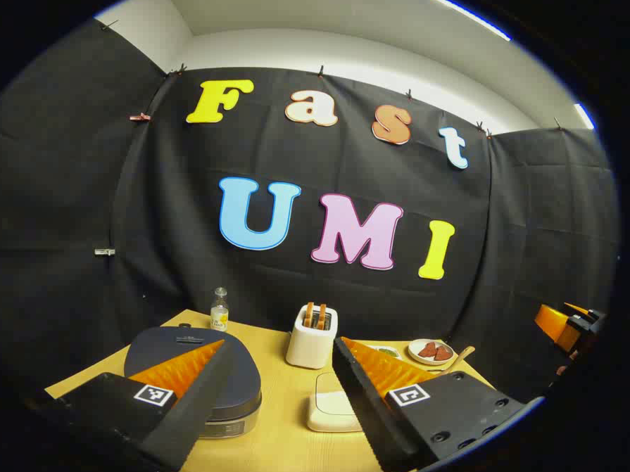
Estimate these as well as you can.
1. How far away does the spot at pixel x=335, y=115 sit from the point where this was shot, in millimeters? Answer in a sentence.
Looking through the camera, the spot at pixel x=335, y=115 is about 862 millimeters away.
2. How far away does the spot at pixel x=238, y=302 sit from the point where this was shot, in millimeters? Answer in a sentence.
Looking through the camera, the spot at pixel x=238, y=302 is about 836 millimeters away.
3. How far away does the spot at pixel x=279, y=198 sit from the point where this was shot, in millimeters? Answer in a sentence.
Looking through the camera, the spot at pixel x=279, y=198 is about 857 millimeters away.
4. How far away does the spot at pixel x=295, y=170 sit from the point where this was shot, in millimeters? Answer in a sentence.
Looking through the camera, the spot at pixel x=295, y=170 is about 862 millimeters away.
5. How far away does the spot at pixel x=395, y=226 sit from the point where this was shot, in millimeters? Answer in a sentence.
Looking through the camera, the spot at pixel x=395, y=226 is about 853 millimeters away.
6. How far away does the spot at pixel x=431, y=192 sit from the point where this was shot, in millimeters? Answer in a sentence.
Looking through the camera, the spot at pixel x=431, y=192 is about 879 millimeters away.
